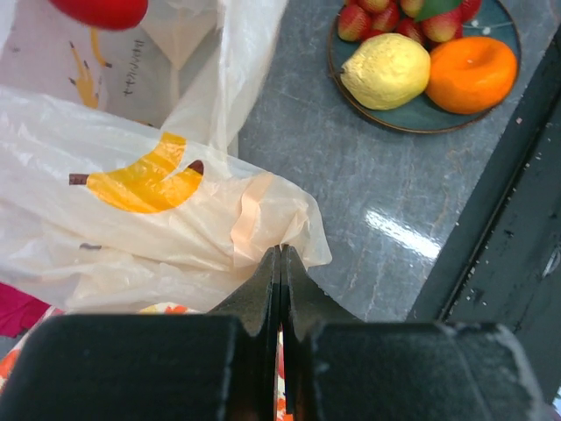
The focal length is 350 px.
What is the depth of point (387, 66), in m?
0.318
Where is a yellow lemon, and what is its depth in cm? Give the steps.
Pixel: (387, 72)
Endpoints: (360, 44), (413, 97)
Span in the image = √((413 - 360)² + (97 - 44)²) = 75 px
True span ≈ 7.4 cm
Distance from the camera = focal length × true span / span in the image = 350 × 7.4 / 75 = 34.5 cm
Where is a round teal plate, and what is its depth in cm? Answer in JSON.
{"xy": [419, 116], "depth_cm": 37.7}
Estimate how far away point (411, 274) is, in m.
0.358
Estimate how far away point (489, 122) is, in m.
0.387
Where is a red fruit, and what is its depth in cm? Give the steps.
Pixel: (441, 26)
Endpoints: (425, 34), (460, 21)
Span in the image = √((460 - 425)² + (34 - 21)²) = 37 px
True span ≈ 3.6 cm
Distance from the camera = focal length × true span / span in the image = 350 × 3.6 / 37 = 34.1 cm
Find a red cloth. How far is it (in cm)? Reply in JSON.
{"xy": [22, 310], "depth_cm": 36.6}
